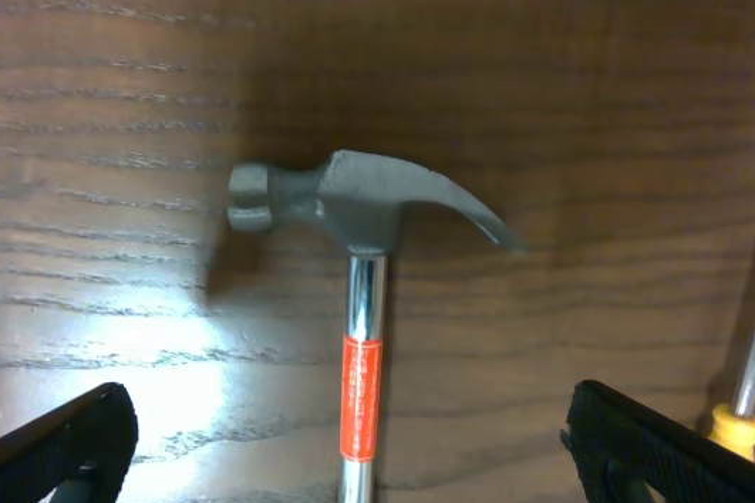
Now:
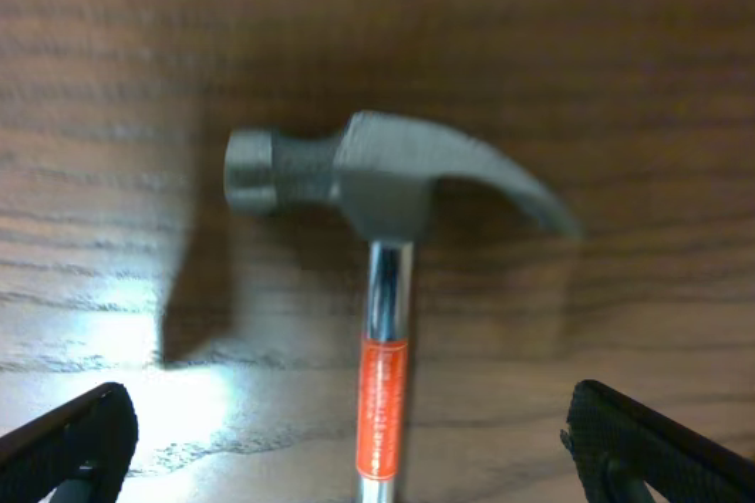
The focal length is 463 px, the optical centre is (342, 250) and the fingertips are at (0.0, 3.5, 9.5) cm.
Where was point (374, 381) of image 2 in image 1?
[354, 374]
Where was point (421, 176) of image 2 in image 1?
[391, 202]
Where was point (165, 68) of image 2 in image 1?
[178, 109]
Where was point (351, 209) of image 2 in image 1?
[333, 228]
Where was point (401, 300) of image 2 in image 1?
[376, 304]
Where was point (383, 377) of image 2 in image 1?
[362, 371]
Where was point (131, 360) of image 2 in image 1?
[142, 358]
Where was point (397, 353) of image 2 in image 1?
[373, 349]
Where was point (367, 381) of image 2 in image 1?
[348, 374]
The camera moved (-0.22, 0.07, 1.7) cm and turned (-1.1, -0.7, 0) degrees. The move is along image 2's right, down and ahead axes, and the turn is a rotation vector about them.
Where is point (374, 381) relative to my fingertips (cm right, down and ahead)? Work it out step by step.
Match in image 1: (354, 374)
Lens distortion: small
With the camera's turn undone = (354, 374) rotated by (1.1, 0.7, 0) degrees = (360, 365)
Shift in y = 365 - 381 = -16 px
Pixels from centre = 365 - 250 = 115 px
Depth = (focal length × move down - pixels from centre × move ahead) / shift = (463 × 0.07 - 115 × 1.7) / (-16) = (32.41 - 195.5) / (-16) = -163.09 / (-16) = 10.2 cm
Right of the camera = (x - centre x) × depth / focal length = (374 - 342) × 10.2 / 463 = 0.7 cm
Down from the camera = (y - centre y) × depth / focal length = (381 - 250) × 10.2 / 463 = 2.9 cm
Offset = (right, down, depth) - fingertips = (0.7, 2.9, 10.2) - (0.0, 3.5, 9.5) = (0.7, -0.6, 0.7) cm
Between the fingers? maybe
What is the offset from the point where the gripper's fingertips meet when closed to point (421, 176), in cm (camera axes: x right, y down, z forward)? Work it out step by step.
Match in image 1: (391, 202)
Lens distortion: small
With the camera's turn undone = (391, 202) rotated by (1.1, 0.7, 0) degrees = (397, 193)
Shift in x = 397 - 421 = -24 px
Pixels from centre = 397 - 342 = 55 px
Depth = (focal length × move right - pixels from centre × move ahead) / shift = (463 × (-0.22) - 55 × 1.7) / (-24) = (-101.86 - 93.5) / (-24) = -195.36 / (-24) = 8.1 cm
Right of the camera = (x - centre x) × depth / focal length = (421 - 342) × 8.1 / 463 = 1.4 cm
Down from the camera = (y - centre y) × depth / focal length = (176 - 250) × 8.1 / 463 = -1.3 cm
Offset = (right, down, depth) - fingertips = (1.4, -1.3, 8.1) - (0.0, 3.5, 9.5) = (1.4, -4.8, -1.4) cm
Between the fingers? no
